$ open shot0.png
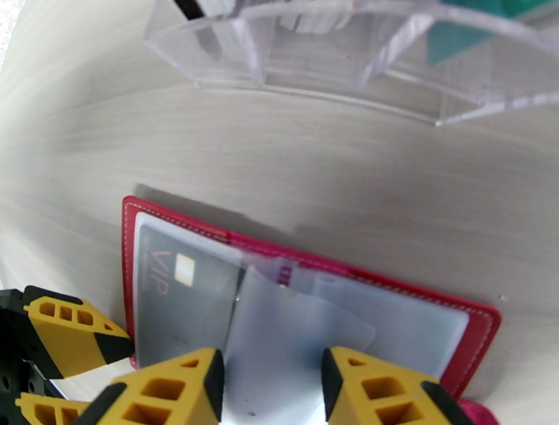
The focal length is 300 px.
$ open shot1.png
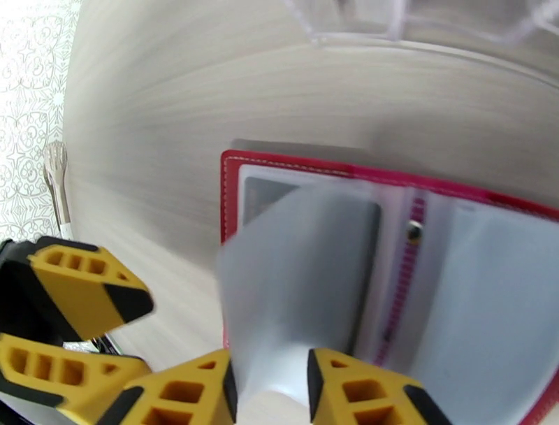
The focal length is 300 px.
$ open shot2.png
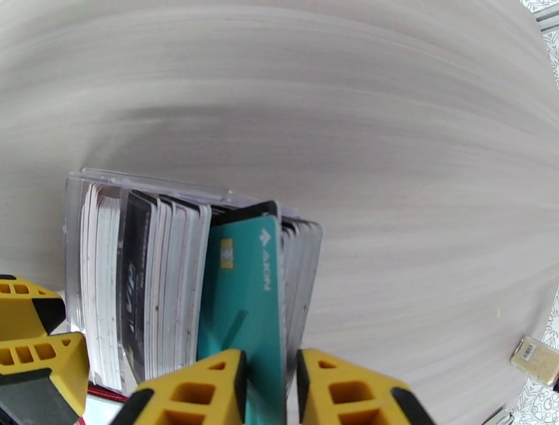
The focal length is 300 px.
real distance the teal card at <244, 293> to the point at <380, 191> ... 120 millimetres
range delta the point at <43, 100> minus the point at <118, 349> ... 29 millimetres
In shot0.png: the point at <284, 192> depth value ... 98 millimetres
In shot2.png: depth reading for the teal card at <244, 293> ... 88 millimetres
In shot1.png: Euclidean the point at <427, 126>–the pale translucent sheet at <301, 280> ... 62 millimetres
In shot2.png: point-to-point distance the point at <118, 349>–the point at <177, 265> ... 53 millimetres
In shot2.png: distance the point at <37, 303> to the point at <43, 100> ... 125 millimetres
